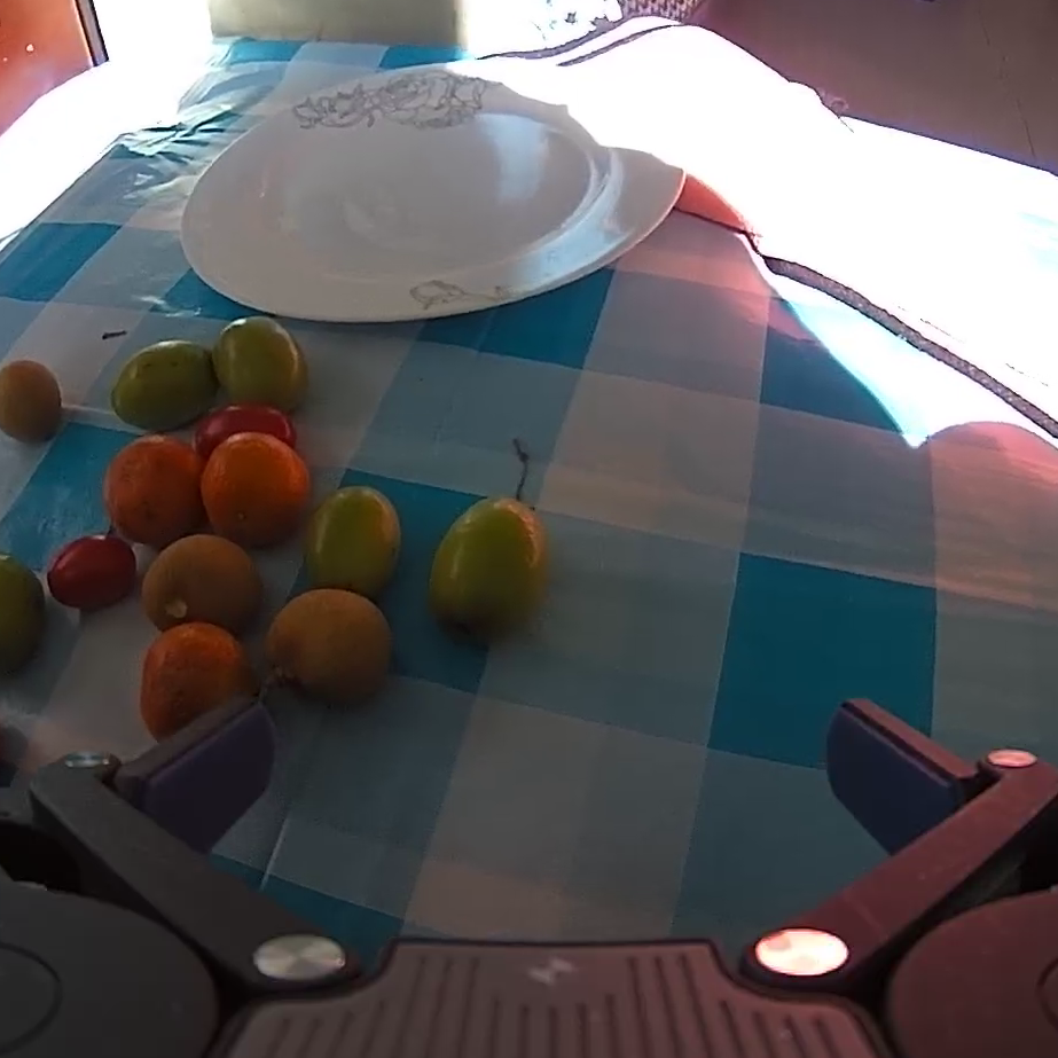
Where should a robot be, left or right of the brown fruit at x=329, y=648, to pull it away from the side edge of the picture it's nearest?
right
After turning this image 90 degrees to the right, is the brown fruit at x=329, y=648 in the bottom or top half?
top
